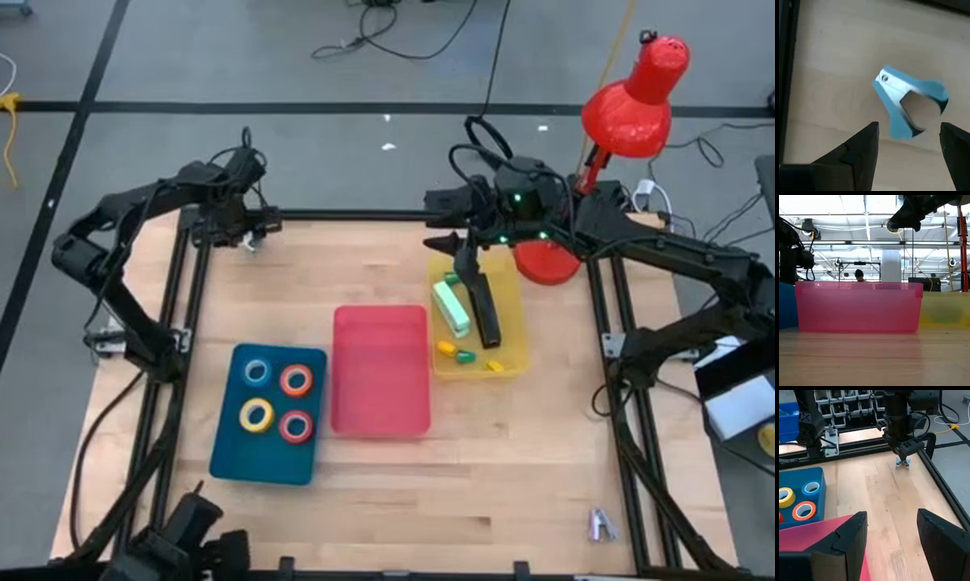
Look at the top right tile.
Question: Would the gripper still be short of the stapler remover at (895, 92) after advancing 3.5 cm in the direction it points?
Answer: nope

